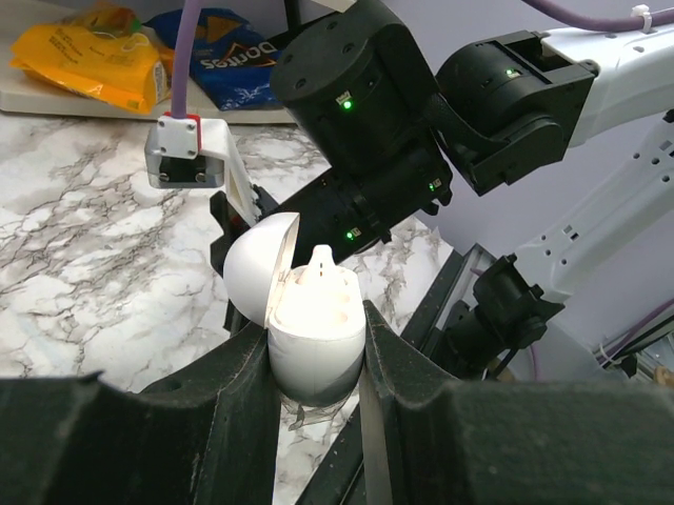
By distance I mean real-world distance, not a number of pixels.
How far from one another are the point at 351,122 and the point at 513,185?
0.604 metres

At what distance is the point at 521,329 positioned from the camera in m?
0.449

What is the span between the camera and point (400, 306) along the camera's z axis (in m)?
0.551

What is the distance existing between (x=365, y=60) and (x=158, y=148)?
0.358 feet

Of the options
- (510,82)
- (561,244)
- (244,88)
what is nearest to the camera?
(510,82)

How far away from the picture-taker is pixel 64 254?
1.173 feet

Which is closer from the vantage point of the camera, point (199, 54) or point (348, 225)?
point (348, 225)

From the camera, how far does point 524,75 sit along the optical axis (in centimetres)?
22.7

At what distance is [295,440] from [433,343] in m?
0.247

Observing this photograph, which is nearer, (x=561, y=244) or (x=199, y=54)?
(x=561, y=244)

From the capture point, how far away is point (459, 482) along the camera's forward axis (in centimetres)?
3.8

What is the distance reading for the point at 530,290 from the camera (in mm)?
435

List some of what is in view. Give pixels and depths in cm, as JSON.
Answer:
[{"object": "open white charging case", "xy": [317, 341], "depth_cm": 9.0}]

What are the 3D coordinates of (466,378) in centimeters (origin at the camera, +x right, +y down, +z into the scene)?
(15.5, 14.8, 50.4)

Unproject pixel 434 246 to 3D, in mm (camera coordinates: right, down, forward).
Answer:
(165, -19, 722)

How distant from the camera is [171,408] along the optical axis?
0.044 m

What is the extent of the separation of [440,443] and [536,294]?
43.7cm

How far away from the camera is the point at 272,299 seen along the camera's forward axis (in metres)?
0.109
